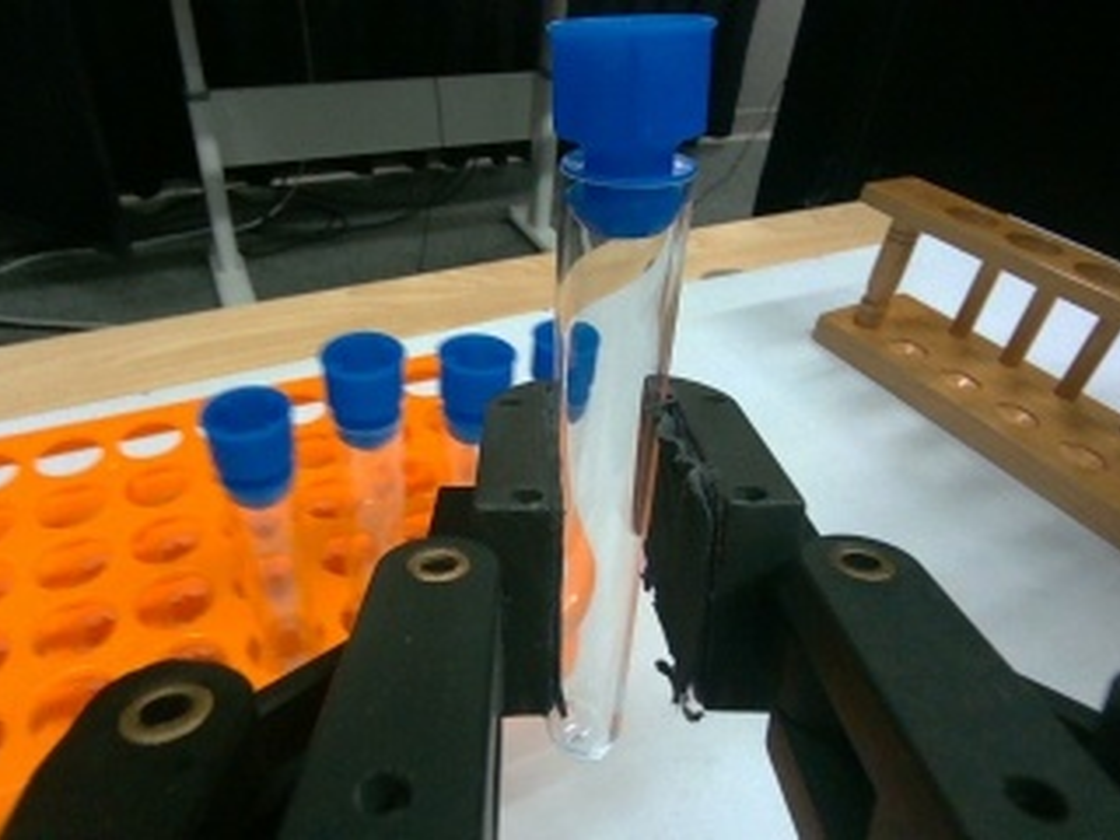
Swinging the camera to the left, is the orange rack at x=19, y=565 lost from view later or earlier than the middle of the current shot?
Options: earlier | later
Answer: later
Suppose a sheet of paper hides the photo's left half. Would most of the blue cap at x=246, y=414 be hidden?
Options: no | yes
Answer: yes
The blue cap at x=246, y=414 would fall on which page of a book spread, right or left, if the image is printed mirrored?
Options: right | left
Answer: right
